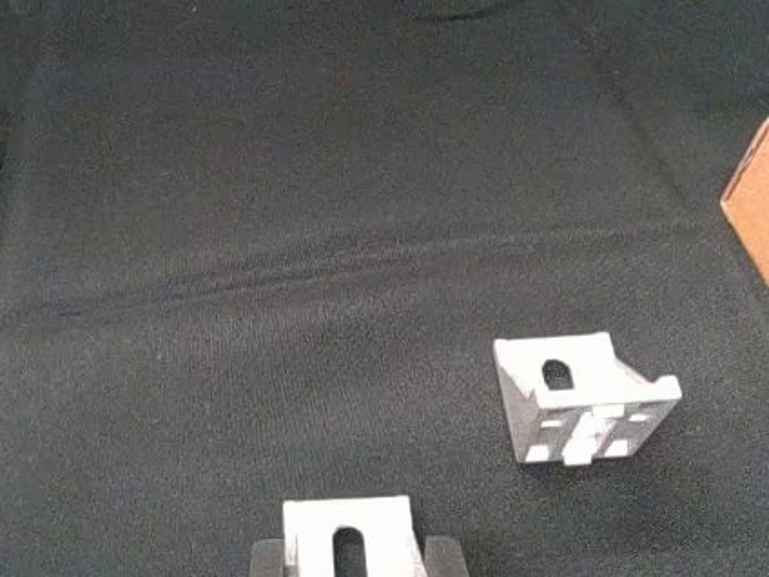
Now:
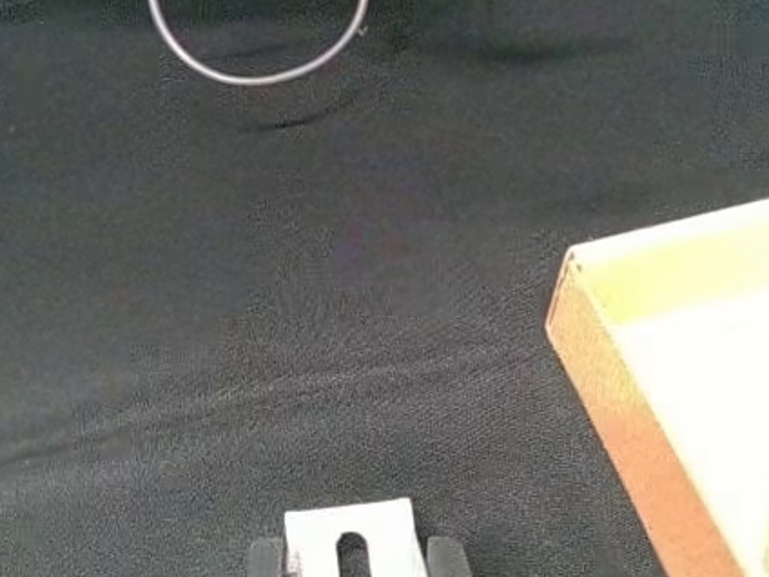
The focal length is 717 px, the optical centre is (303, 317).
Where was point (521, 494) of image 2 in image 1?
[697, 340]
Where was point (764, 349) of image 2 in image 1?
out of view
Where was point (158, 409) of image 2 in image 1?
[356, 252]
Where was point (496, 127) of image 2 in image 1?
[663, 29]
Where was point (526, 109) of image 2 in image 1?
[693, 14]
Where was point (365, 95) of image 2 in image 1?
out of view
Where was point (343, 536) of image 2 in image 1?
[542, 358]
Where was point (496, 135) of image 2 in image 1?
[663, 35]
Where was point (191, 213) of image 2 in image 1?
[373, 89]
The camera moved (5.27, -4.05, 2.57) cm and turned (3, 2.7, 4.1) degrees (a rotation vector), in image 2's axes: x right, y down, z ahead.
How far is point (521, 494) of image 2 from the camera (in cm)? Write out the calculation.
Match in image 1: (697, 340)
Lens distortion: small
Without the rotation = (697, 340) rotated by (-3, -2.7, -4.1) degrees = (657, 350)
Disparity in y = 350 - 494 = -144 px
Pixels from centre = 350 - 317 = 33 px
Depth = (focal length * move down - pixels from centre * move ahead) / disparity = (717 * (-4.05) - 33 * 2.57) / (-144) = (-2903.85 - 84.81) / (-144) = -2988.66 / (-144) = 20.8 cm
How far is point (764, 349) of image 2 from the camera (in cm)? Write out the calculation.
Match in image 1: out of view, so can't triangulate
Estimated depth ≈ 22.3 cm
